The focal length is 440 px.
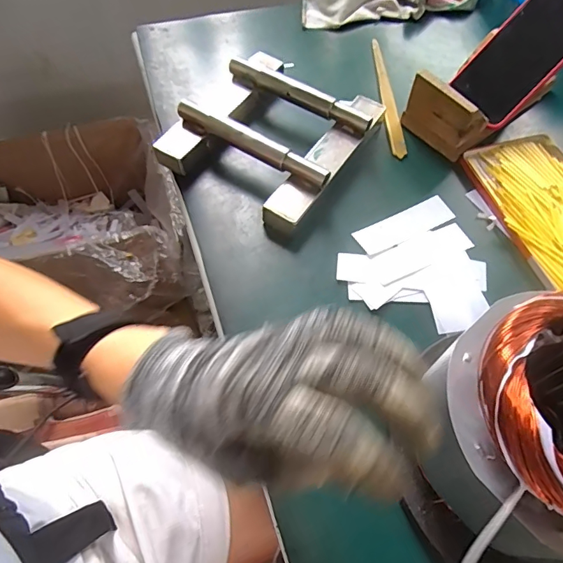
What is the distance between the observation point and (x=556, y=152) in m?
0.496

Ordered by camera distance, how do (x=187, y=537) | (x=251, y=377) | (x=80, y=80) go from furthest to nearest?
(x=80, y=80)
(x=187, y=537)
(x=251, y=377)

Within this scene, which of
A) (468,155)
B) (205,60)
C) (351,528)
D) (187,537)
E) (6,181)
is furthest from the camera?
(6,181)

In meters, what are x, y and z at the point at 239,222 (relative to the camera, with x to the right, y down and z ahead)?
(-0.042, -0.059, 0.443)

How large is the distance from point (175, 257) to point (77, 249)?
6.62 inches

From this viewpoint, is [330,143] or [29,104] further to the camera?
[29,104]

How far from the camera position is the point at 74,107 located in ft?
3.615

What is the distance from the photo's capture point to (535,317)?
23.9 centimetres

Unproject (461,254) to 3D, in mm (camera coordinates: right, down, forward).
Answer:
(178, -26, 431)

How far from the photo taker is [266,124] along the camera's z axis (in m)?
0.528

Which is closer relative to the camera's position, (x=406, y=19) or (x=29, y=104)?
(x=406, y=19)

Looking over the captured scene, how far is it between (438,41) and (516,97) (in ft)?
0.599

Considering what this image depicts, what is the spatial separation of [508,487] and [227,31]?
24.02 inches

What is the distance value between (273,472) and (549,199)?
1.413ft

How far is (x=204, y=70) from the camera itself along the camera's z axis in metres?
0.558

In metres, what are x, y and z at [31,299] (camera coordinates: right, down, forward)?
(-0.156, 0.011, 0.279)

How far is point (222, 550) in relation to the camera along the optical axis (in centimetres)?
45.2

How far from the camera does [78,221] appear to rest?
3.242 feet

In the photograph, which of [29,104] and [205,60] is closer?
[205,60]

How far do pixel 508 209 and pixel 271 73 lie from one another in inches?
11.70

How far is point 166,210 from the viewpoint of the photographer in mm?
853

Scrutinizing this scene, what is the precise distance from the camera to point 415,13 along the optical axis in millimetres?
620

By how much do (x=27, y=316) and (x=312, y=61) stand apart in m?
0.487
